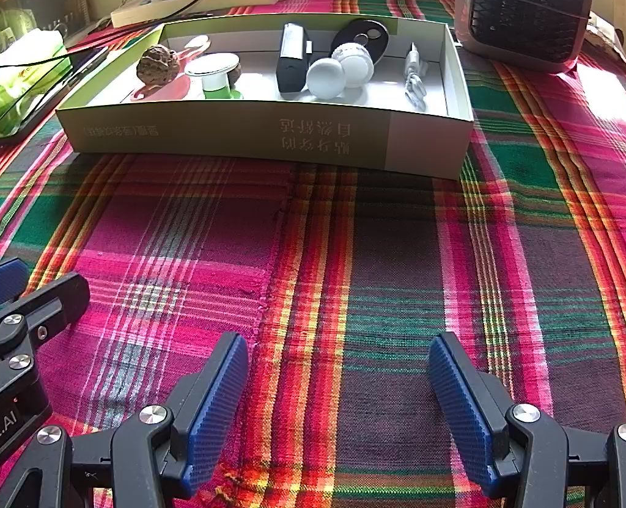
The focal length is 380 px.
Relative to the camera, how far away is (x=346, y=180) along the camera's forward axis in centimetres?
17.7

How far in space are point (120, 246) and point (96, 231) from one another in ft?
0.072

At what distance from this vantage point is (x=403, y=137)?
0.160 metres

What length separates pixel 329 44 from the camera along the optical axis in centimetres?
26.3

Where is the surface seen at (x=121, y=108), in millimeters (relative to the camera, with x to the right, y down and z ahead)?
(-105, -78, 176)

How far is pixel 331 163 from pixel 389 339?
0.094 m

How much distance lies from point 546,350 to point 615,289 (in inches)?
2.15

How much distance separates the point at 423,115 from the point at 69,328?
7.00 inches

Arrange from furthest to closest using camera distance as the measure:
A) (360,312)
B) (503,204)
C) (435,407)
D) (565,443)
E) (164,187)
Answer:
(164,187), (503,204), (360,312), (435,407), (565,443)

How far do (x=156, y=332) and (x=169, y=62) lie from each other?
172 mm

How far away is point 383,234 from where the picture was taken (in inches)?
6.16

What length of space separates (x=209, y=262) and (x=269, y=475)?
0.088m

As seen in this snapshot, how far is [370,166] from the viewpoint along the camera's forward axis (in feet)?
0.587

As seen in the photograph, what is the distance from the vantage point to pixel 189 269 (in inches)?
5.94

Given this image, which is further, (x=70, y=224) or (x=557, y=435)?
(x=70, y=224)

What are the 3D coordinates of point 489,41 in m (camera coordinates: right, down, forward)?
(0.146, -0.178, 0.253)

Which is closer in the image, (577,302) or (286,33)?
(577,302)

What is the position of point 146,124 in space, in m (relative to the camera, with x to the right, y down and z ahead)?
(-0.091, -0.070, 0.182)

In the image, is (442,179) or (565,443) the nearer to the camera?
(565,443)

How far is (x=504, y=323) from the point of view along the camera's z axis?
0.417 ft

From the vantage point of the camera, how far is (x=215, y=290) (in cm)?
14.4

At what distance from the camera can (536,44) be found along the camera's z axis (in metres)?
0.234

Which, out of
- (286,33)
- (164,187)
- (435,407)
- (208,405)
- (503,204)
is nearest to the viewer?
(208,405)
